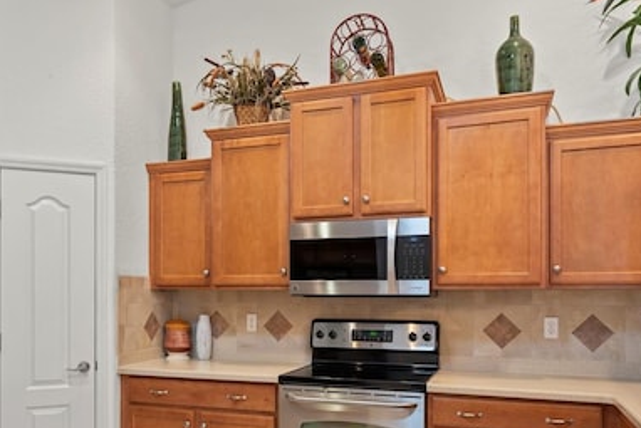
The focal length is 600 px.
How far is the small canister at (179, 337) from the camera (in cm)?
383.8
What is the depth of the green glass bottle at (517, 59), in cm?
293.2
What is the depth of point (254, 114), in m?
3.537
